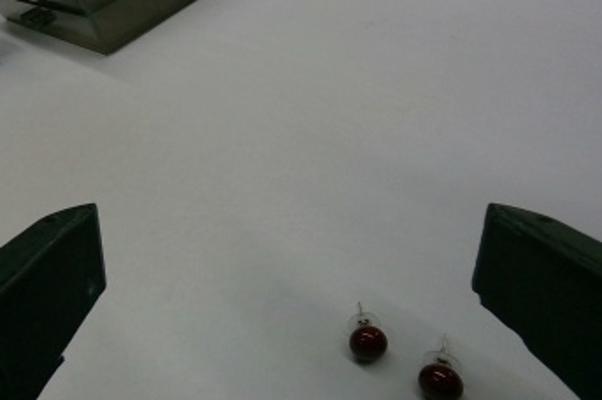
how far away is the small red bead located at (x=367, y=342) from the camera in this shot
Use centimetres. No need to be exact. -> About 12 centimeters
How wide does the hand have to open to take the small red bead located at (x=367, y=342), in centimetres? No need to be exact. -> About 1 centimeter
